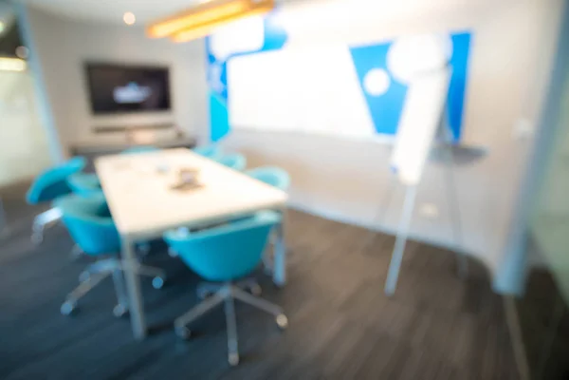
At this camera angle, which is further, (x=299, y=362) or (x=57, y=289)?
(x=57, y=289)

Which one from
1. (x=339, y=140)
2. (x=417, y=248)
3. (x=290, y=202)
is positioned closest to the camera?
(x=417, y=248)

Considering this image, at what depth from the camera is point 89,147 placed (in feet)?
16.1

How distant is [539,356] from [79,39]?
6.39 m

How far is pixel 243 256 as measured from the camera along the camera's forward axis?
1.86 meters

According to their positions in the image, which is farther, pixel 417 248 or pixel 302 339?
pixel 417 248

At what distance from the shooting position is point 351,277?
2.77 meters

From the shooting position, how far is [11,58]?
440 cm

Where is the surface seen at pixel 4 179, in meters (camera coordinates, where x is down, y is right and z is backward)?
(-0.17, -4.40, -4.98)

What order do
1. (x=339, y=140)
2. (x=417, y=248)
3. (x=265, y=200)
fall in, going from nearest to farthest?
(x=265, y=200) → (x=417, y=248) → (x=339, y=140)

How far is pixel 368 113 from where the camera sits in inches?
140

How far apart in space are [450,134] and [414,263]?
1241 mm

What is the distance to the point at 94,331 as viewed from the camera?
2.13m

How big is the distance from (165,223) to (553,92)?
101 inches

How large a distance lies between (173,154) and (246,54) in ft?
5.96

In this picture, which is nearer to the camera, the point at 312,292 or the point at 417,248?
the point at 312,292

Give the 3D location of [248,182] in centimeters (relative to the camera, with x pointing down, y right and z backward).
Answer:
(-6, -31, -273)

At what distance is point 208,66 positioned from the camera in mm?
5480

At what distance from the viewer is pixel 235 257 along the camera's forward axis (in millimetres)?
1836

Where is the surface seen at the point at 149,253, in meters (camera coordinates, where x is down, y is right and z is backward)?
(0.63, -1.35, -3.18)

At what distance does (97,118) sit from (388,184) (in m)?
4.76

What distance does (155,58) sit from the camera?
5.59 m

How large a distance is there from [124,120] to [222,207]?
4346 millimetres
